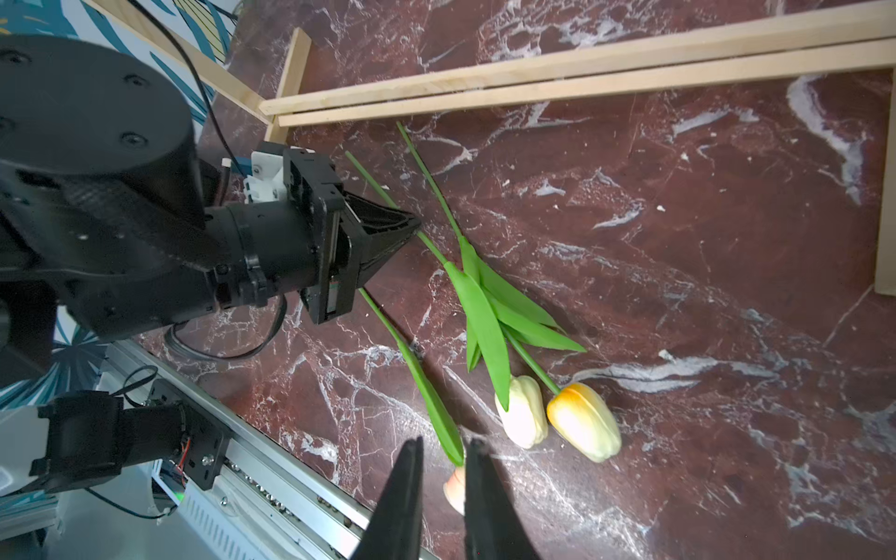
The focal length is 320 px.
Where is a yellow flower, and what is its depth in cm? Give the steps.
Location: (580, 416)
Edge pixels: (567, 440), (606, 406)
Size in pixels = sqrt((606 - 567)**2 + (440 - 406)**2) = 52 px
Physical size ~ 3.3 cm
Depth = focal length * physical size / size in pixels = 320 * 3.3 / 52 = 20.3 cm
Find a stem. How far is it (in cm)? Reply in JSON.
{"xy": [402, 131], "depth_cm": 36.6}
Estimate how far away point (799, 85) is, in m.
0.216
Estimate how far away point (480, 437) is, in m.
0.265
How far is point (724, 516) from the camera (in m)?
0.193
